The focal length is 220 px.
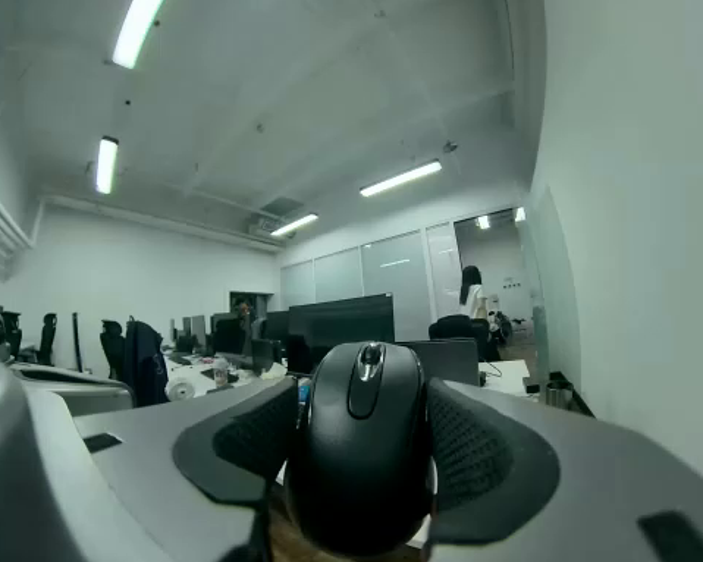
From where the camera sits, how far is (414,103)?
264.6 centimetres

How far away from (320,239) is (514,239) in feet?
13.196

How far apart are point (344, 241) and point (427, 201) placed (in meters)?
1.952

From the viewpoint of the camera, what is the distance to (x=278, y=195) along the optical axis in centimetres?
445.7

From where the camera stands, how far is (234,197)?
473.4cm

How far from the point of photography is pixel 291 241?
5.792 metres

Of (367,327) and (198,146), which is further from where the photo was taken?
(198,146)

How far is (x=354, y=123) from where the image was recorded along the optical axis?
9.963 ft

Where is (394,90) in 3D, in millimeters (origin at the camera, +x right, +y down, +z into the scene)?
(565, -2616, 2423)

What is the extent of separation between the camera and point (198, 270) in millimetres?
4625

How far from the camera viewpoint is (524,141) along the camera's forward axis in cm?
280.2

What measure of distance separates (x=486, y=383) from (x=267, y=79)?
11.797 feet

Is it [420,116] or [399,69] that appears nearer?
[399,69]

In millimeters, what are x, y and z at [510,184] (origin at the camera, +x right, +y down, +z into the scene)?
(2604, -1578, 2974)

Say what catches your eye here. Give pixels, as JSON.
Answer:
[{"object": "black computer mouse", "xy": [361, 445]}]

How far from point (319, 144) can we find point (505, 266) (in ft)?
12.400

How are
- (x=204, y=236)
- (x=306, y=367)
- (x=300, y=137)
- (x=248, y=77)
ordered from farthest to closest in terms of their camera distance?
(x=204, y=236) → (x=300, y=137) → (x=248, y=77) → (x=306, y=367)

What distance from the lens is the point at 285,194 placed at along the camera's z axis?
16.048ft
